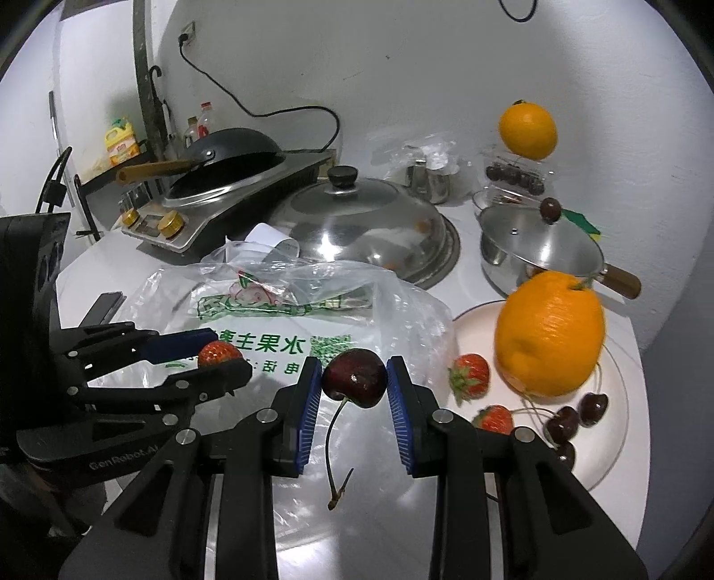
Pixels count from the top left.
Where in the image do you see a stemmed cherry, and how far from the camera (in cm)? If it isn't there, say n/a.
x=354, y=383, 10.8 cm

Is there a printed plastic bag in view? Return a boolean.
true

